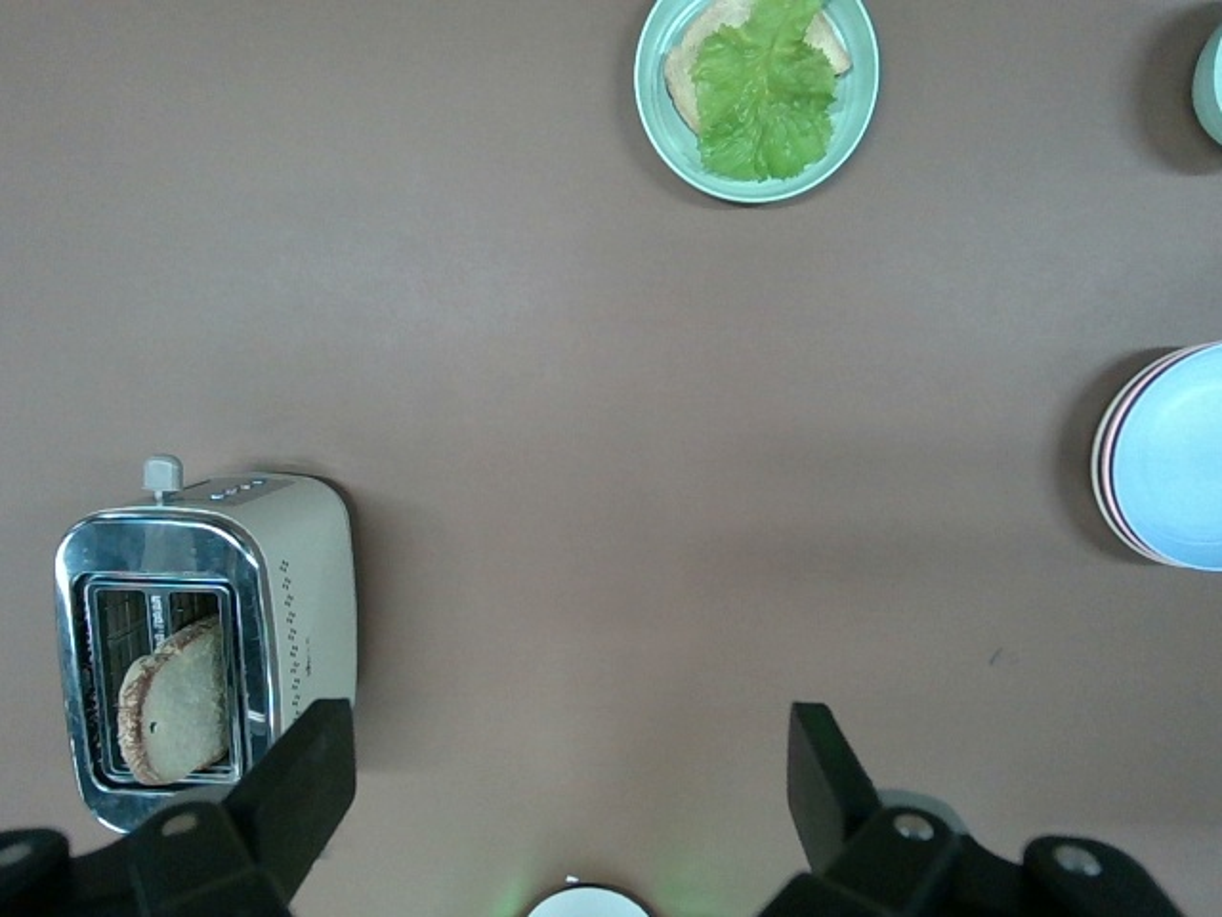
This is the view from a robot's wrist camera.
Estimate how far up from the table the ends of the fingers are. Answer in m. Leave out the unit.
0.513
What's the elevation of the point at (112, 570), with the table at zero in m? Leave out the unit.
0.176
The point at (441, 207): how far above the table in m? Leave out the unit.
0.000
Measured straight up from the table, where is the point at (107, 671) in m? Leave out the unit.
0.167
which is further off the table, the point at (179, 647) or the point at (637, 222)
point at (179, 647)
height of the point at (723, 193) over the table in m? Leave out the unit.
0.016
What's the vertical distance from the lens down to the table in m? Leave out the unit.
0.666
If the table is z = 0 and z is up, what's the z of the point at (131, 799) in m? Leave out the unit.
0.178
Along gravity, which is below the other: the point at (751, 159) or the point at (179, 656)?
point at (751, 159)
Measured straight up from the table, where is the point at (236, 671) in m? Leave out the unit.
0.175
